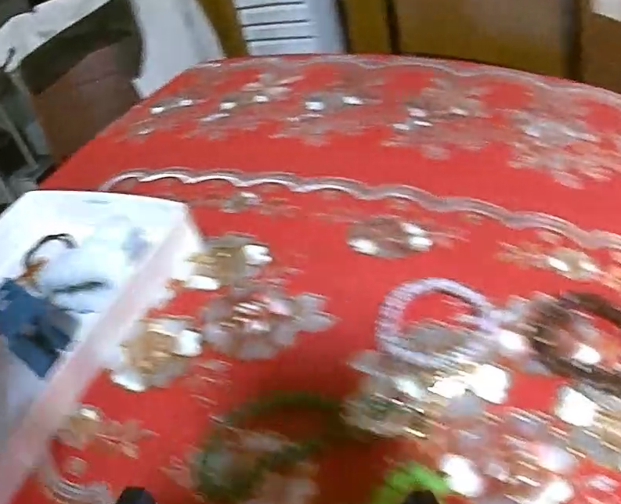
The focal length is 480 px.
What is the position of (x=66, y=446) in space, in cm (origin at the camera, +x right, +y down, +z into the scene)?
(-13.5, 10.2, 22.4)

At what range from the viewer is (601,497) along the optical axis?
162 millimetres

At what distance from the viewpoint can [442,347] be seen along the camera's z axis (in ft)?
0.768

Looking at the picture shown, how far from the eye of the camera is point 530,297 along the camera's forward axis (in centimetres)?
25.0

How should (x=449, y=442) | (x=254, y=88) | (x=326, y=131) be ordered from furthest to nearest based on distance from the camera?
(x=254, y=88)
(x=326, y=131)
(x=449, y=442)

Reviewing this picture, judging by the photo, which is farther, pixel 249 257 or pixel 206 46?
pixel 206 46

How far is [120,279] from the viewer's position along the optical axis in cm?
26.3

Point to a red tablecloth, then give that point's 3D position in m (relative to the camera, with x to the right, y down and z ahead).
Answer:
(453,153), at (0.113, -0.083, 0.369)

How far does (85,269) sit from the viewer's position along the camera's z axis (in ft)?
0.867

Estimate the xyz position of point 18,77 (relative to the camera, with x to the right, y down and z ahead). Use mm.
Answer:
(-685, -477, 972)

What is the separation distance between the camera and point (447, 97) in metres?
0.447

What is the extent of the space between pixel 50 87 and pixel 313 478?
113.9 centimetres

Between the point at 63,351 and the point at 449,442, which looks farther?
the point at 63,351

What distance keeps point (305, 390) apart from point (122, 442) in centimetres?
10.0

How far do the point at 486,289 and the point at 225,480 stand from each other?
0.173 m

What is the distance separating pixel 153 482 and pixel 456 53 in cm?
93.0

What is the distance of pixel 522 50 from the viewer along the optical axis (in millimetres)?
803

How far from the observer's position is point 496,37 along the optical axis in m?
0.816
